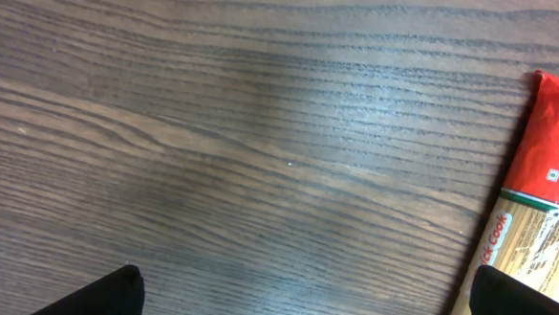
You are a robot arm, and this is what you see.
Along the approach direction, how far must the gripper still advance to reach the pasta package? 0.063 m
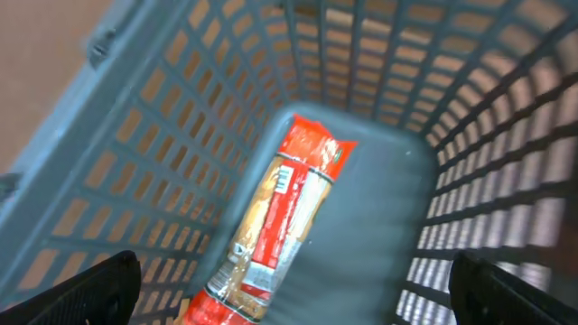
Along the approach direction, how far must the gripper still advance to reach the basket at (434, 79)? 0.223 m
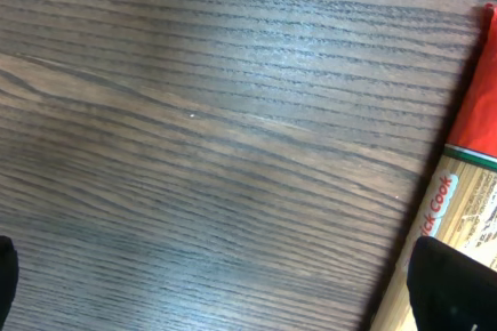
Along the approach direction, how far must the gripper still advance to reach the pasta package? 0.063 m
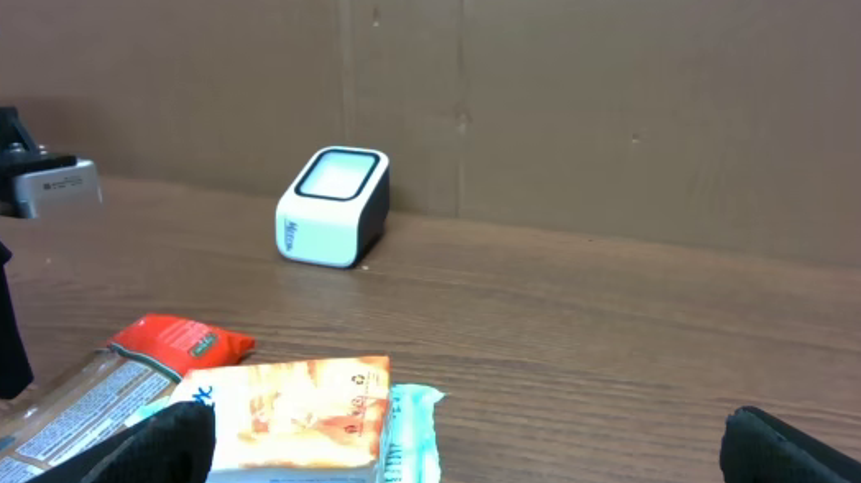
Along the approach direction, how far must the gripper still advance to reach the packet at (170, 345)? 0.222 m
